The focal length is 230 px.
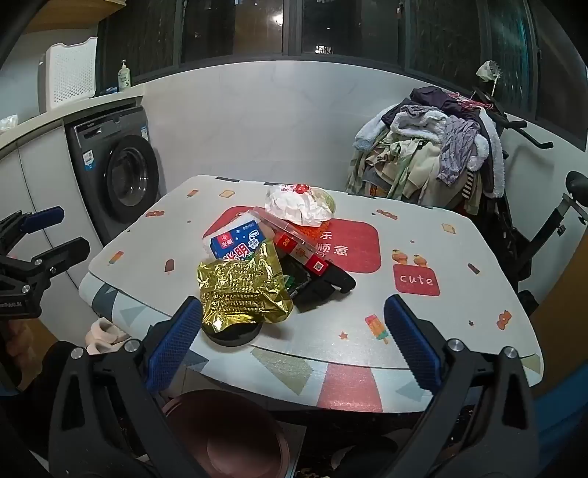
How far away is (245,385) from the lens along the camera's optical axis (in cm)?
23.9

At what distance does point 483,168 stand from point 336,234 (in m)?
0.75

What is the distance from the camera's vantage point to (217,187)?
682 mm

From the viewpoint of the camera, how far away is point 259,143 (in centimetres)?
121.3

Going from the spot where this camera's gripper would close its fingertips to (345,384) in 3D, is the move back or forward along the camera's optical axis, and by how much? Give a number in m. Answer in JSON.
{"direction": "forward", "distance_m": 0.105}

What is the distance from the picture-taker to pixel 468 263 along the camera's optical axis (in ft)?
1.33

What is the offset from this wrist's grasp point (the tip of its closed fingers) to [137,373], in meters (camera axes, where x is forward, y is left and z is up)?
(-0.080, 0.051, -0.008)

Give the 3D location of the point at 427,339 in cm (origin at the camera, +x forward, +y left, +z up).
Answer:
(6.8, -5.0, -3.9)

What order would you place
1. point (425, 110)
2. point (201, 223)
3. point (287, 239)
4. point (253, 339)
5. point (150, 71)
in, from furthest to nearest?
point (150, 71)
point (425, 110)
point (201, 223)
point (287, 239)
point (253, 339)

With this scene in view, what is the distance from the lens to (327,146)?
1.23 metres

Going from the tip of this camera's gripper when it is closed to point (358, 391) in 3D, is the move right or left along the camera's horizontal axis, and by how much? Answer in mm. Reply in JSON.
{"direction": "right", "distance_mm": 79}

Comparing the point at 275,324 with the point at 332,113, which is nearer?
the point at 275,324

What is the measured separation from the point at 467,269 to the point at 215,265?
0.50 m

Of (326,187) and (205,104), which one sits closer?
(205,104)

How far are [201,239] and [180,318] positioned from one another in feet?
1.35

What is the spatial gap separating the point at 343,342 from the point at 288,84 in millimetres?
1218

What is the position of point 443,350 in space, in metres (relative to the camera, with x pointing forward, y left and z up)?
(0.061, -0.054, -0.042)

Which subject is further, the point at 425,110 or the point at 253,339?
the point at 425,110

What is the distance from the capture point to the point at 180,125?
3.641ft

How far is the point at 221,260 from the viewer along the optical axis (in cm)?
32.9

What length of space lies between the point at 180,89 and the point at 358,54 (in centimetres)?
110.3

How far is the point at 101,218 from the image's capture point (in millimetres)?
776

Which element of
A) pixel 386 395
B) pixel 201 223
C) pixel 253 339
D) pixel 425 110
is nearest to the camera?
pixel 386 395

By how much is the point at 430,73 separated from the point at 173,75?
1.68m

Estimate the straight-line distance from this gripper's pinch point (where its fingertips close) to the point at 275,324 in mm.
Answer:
202

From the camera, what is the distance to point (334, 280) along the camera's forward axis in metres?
0.35

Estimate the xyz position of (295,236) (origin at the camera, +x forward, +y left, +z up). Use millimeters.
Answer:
(341, -2, -2)
